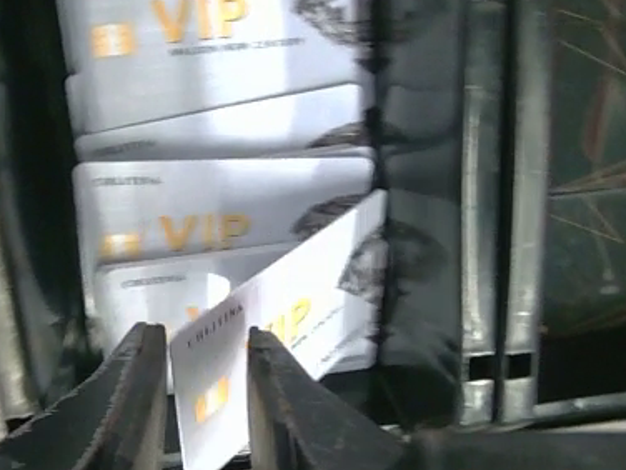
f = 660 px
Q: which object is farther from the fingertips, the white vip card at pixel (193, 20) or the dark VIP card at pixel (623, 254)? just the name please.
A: the dark VIP card
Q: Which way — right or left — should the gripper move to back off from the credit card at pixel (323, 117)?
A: left
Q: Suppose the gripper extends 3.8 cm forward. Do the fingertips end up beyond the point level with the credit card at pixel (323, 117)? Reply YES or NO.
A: NO
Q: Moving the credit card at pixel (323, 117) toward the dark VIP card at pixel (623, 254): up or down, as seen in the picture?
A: down
